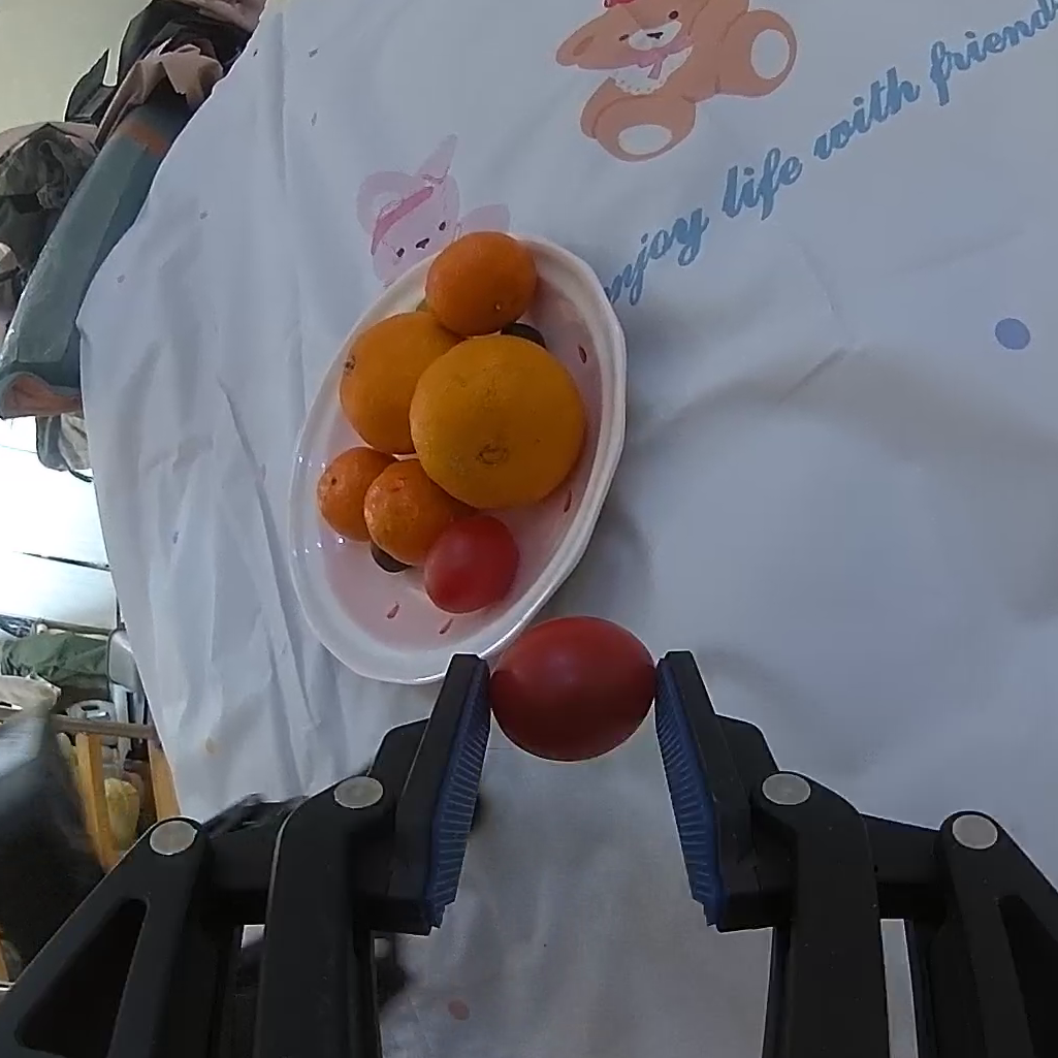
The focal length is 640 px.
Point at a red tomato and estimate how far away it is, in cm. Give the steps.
Pixel: (573, 687)
Edges: (572, 616), (572, 762)
Apparent size = 762 − 616 = 146 px
Real size ≈ 2.8 cm
Distance from the camera = focal length × real size ÷ apparent size = 640 × 2.8 ÷ 146 = 12.3 cm
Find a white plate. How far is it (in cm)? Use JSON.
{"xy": [599, 466], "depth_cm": 20.8}
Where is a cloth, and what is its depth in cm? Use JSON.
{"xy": [1012, 497], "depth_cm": 13.5}
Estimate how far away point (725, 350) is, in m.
0.197
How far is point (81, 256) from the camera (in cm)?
47.8
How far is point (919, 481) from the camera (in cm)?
15.2
